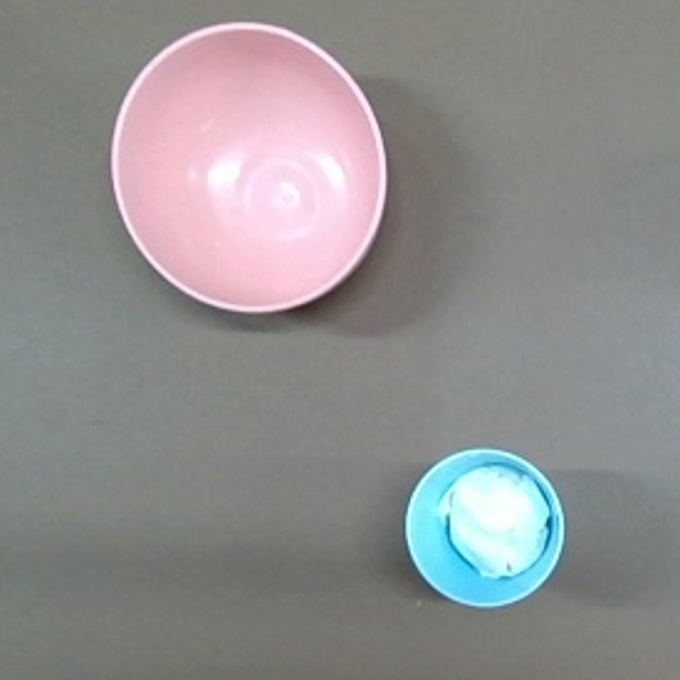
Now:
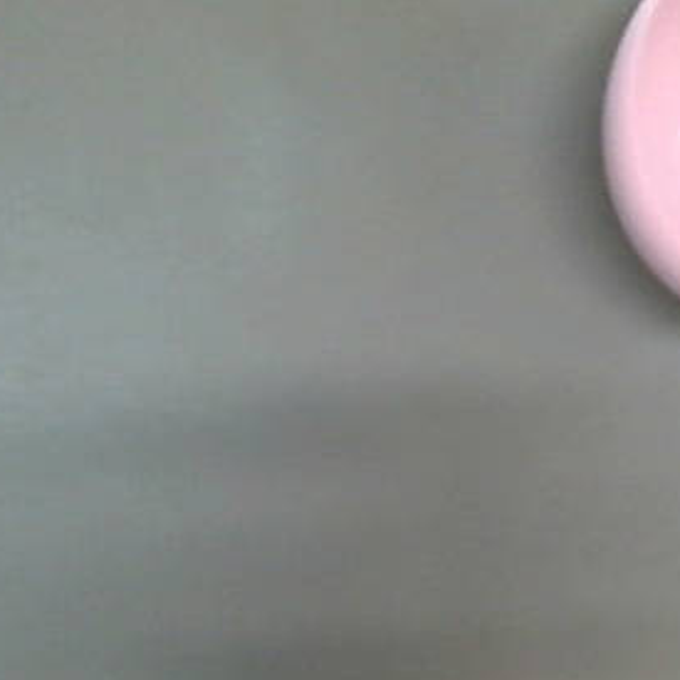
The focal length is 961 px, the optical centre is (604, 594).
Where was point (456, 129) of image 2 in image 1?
[52, 150]
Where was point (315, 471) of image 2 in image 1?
out of view
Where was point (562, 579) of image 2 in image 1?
[105, 495]
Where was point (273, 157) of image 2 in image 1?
out of view
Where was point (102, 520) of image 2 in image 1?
out of view
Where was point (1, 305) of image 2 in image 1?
out of view
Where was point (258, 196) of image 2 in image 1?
out of view
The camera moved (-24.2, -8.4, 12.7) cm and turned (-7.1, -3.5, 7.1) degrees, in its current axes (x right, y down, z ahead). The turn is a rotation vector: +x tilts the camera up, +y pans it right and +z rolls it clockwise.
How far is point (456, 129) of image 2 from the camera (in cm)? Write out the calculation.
In image 1: (52, 150)
Lens distortion: too large to triangulate
Depth ≈ 37.4 cm
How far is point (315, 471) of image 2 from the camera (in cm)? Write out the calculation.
In image 1: out of view, so can't triangulate
Depth ≈ 41.3 cm
